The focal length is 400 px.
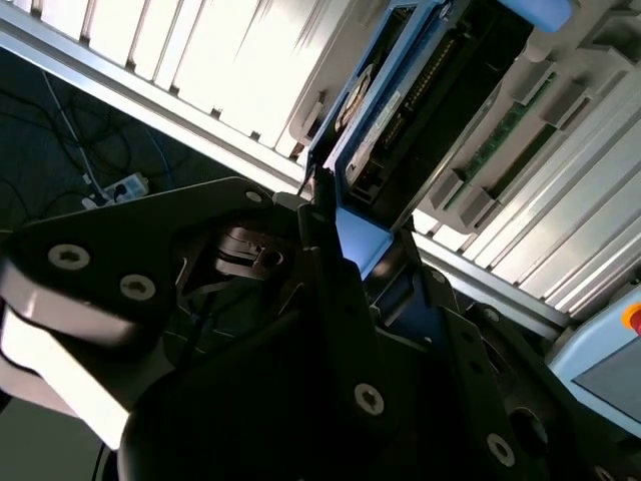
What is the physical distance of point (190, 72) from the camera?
334mm

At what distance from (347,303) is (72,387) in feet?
0.173

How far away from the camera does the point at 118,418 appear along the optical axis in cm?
6.1

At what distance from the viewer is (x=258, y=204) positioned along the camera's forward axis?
10.8cm

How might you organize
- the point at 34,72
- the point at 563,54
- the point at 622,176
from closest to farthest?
the point at 563,54 → the point at 622,176 → the point at 34,72

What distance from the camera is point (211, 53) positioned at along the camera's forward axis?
0.326 meters

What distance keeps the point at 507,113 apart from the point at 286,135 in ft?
0.624

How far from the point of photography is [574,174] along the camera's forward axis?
1.206 feet

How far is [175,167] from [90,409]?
124.2cm

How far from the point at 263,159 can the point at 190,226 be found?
292 mm

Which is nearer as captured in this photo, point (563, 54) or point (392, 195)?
point (392, 195)

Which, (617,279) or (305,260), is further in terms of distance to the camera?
(617,279)

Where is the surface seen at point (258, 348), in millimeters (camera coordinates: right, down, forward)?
(-11, 21, 75)

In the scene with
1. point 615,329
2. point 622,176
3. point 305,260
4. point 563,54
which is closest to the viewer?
point 305,260

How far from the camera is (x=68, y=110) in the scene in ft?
3.732

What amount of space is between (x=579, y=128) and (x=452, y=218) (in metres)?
0.133

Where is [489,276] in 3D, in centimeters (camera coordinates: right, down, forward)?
(18.4, 4.1, 42.7)

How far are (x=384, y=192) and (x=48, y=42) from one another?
34.3 cm

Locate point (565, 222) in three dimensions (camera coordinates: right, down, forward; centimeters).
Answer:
(24.6, -1.6, 39.2)

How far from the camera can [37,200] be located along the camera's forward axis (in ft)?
4.180

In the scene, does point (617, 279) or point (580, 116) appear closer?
point (580, 116)

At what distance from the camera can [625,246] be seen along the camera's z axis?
0.404 meters

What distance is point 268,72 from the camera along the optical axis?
0.332 meters
